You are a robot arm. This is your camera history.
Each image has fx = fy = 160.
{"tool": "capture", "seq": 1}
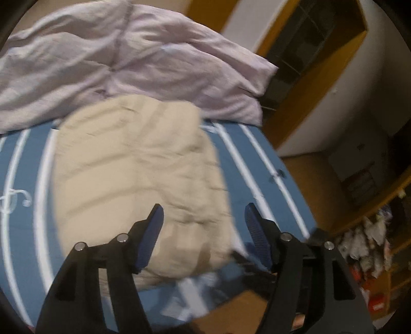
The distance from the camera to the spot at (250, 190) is 0.382 m.
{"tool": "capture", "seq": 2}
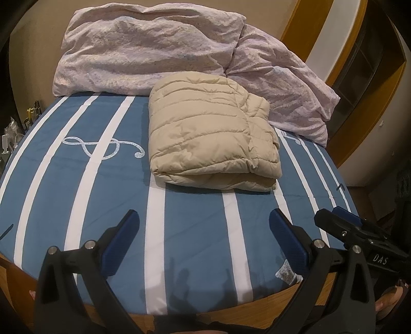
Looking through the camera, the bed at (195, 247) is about 0.197 m away.
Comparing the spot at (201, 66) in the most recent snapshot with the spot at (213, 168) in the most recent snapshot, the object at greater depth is the spot at (201, 66) in the most recent snapshot.
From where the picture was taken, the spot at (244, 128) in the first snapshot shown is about 0.576 m away.
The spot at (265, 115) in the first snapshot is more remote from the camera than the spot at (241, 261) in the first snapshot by 1.399 m.
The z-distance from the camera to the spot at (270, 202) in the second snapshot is 0.290 m.
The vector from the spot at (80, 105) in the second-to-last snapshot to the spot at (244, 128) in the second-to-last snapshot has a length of 0.550 m.
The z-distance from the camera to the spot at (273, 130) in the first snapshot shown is 1.587 m.
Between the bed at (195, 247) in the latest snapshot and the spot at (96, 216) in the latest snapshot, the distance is 0.146 m.
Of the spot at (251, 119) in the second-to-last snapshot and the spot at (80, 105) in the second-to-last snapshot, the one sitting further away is the spot at (251, 119) in the second-to-last snapshot.
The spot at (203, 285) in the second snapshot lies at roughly 0.163 m from the camera.
